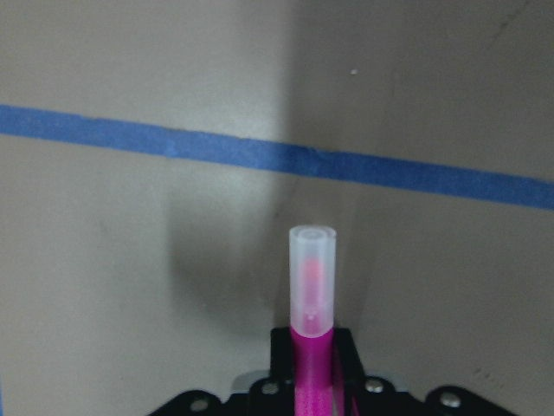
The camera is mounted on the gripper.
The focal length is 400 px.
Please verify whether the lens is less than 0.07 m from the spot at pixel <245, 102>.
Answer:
No
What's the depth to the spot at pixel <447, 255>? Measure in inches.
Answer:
5.7 in
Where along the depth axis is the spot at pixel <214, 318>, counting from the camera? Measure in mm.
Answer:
155 mm
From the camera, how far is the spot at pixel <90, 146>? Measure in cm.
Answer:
13.6 cm
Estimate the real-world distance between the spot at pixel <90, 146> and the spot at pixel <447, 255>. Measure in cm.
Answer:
13.0 cm
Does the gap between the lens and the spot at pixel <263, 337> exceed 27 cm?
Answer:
No
